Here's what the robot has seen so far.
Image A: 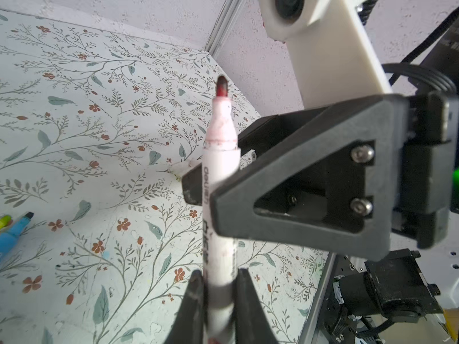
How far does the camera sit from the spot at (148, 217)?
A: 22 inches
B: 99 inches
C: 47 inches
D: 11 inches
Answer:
D: 11 inches
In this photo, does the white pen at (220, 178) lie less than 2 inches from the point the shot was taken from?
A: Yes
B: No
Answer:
B: No
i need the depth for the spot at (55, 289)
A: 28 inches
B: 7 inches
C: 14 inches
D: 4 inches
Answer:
B: 7 inches
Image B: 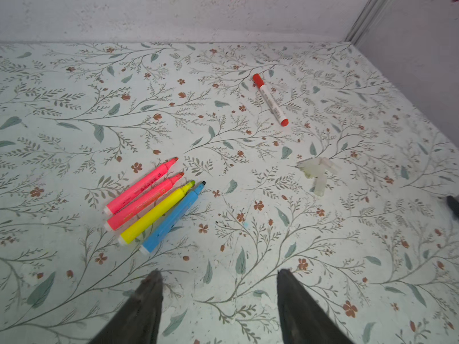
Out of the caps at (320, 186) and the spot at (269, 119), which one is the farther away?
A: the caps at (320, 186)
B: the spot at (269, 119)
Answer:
B: the spot at (269, 119)
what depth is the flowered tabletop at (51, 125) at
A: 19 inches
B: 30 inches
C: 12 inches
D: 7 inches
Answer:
C: 12 inches
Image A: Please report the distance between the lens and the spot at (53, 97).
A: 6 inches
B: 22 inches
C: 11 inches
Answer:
C: 11 inches
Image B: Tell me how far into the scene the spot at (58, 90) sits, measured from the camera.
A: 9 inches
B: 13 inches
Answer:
B: 13 inches
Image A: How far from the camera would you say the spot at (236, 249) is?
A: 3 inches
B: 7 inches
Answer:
A: 3 inches
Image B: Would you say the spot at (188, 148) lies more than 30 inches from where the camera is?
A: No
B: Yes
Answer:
A: No
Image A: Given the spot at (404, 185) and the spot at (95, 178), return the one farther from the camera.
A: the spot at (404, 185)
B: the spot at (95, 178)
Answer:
B: the spot at (95, 178)
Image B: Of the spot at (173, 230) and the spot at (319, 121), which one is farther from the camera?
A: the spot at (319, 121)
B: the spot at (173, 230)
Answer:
A: the spot at (319, 121)
